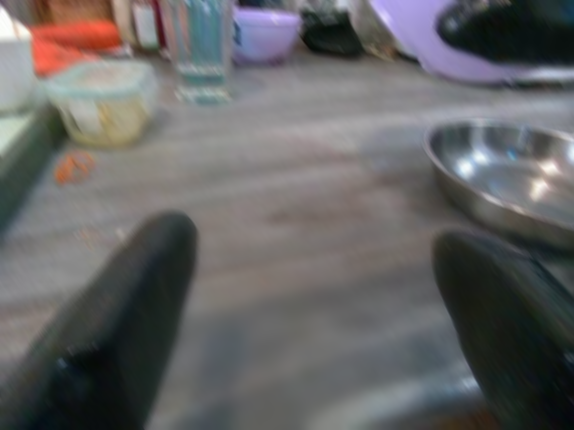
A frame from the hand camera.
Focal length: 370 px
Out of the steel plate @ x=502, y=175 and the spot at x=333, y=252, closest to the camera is the spot at x=333, y=252.
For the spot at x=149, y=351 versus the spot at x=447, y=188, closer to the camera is the spot at x=149, y=351.
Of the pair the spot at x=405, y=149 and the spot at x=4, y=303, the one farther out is the spot at x=405, y=149.
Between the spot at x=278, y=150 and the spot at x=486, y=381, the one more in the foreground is the spot at x=486, y=381.
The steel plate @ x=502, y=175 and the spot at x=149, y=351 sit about 26.2 cm from each other.
